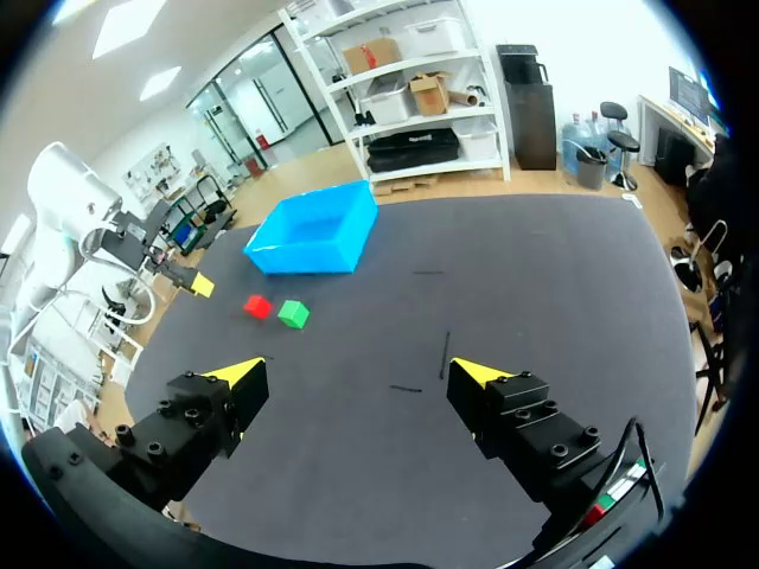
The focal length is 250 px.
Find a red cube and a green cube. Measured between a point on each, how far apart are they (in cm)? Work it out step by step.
Red cube: at (259, 307), depth: about 40.1 cm
Green cube: at (292, 312), depth: about 35.6 cm
Difference across the image: about 7.5 cm
Depth difference = 40.1 - 35.6 = 4.5 cm
Straight-line distance = sqrt(difference across the image^2 + depth difference^2) = sqrt(7.5^2 + 4.5^2) = 8.7 cm
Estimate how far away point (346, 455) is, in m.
0.221
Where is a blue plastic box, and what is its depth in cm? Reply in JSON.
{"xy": [314, 231], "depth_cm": 52.8}
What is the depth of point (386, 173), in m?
1.851
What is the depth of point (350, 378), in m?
0.285
